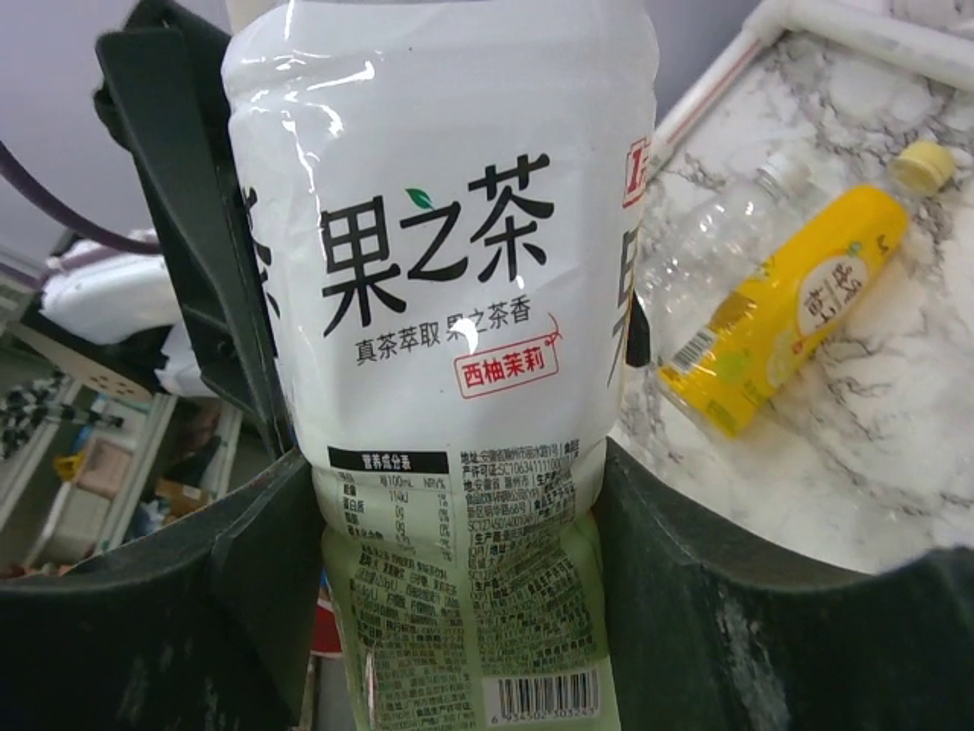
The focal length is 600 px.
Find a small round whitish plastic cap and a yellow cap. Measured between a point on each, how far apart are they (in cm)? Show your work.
Small round whitish plastic cap: pixel (783, 168), depth ≈ 44.2 cm
Yellow cap: pixel (924, 166), depth ≈ 35.5 cm
Difference in the image plane ≈ 5.1 cm
Depth difference = 44.2 − 35.5 = 8.7 cm
Distance = √(difference in the image plane² + depth difference²) = √(5.1² + 8.7²) = 10.1 cm
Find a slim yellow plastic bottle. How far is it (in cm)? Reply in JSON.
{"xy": [789, 305], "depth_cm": 35.0}
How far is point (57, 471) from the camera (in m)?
2.055
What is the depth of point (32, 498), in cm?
195.5
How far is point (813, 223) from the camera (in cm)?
36.4
